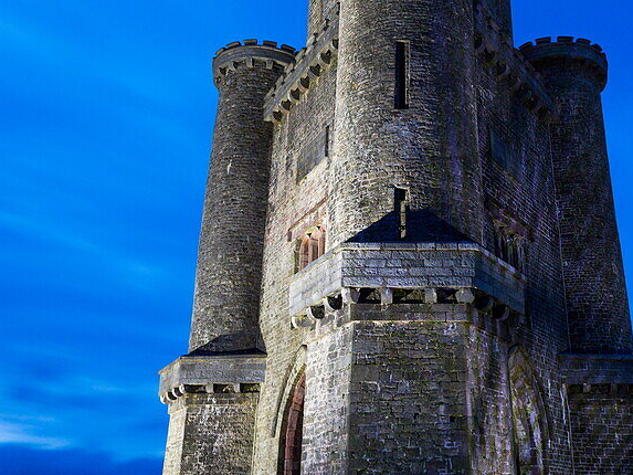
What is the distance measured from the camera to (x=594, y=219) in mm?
29750

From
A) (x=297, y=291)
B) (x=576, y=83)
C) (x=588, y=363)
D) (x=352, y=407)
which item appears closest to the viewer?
(x=352, y=407)

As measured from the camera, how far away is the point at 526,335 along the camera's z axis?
80.6 ft

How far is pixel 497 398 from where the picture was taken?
18.5 m

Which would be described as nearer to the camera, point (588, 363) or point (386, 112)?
point (386, 112)

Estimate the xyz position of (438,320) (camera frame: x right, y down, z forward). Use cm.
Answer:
(285, 195, 1788)

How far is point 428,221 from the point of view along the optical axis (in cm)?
1964

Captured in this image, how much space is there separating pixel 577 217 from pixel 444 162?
1161cm

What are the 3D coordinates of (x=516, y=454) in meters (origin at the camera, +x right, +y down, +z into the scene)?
(6.18, 6.69, 23.62)

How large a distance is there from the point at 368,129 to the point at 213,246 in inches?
455

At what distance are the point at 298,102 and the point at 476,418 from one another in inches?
640

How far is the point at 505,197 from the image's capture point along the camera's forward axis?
2566 centimetres

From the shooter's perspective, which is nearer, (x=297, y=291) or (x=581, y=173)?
(x=297, y=291)

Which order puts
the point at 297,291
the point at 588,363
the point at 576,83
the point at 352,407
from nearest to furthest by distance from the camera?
the point at 352,407
the point at 297,291
the point at 588,363
the point at 576,83

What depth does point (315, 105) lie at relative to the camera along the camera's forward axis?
27858 mm

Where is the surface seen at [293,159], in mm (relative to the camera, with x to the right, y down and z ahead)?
(-876, -2999, 29362)

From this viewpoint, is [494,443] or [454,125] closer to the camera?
[494,443]

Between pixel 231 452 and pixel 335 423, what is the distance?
34.7 feet

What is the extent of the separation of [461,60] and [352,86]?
3478 mm

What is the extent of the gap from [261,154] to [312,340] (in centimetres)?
1388

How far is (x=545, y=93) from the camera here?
30.2 m

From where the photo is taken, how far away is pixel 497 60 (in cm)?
2634

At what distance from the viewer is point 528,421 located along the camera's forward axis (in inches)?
969
